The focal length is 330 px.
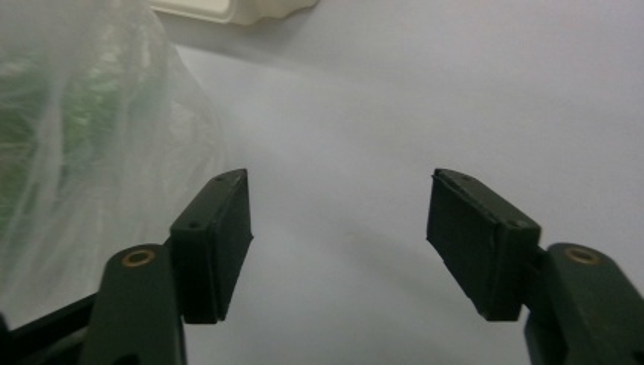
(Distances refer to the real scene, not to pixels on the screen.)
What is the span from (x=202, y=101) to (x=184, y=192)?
5.8 centimetres

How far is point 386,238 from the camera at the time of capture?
0.144 metres

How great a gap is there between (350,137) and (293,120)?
0.107ft

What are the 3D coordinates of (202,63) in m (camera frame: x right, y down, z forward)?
(-0.075, -0.075, 0.208)

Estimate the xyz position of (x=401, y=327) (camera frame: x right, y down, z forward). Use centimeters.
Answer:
(3.1, 5.7, 12.9)

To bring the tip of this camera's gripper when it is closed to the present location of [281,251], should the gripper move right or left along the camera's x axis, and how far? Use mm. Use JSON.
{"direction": "left", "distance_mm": 27}

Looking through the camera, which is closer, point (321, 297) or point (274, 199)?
point (321, 297)

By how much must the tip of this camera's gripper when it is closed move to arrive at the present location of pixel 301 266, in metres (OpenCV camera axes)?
(-0.018, 0.031, 0.032)

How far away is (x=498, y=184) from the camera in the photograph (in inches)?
5.76

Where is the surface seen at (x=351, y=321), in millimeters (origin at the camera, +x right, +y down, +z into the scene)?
(12, 56, 133)

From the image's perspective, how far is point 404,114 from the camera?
0.169 metres

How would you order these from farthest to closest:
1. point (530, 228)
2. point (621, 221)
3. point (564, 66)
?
point (564, 66), point (621, 221), point (530, 228)

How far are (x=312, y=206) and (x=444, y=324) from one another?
7.4 cm

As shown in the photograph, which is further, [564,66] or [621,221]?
[564,66]

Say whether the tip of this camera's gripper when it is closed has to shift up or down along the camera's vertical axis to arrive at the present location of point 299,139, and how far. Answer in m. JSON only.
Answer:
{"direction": "up", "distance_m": 0.029}

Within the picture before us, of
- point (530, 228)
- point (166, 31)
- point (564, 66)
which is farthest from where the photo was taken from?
point (166, 31)

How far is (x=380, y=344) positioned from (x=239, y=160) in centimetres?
10.9

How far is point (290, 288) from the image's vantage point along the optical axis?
0.142m

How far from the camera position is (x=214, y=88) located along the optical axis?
0.646 feet

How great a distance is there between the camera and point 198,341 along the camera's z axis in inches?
5.43

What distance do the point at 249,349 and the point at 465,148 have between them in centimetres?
13.1

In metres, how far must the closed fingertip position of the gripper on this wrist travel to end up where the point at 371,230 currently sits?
0.040

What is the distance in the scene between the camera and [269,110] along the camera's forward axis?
0.184 metres

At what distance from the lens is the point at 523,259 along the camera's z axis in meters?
0.071

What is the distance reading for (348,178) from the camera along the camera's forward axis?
0.159 meters

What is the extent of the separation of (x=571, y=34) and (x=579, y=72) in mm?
26
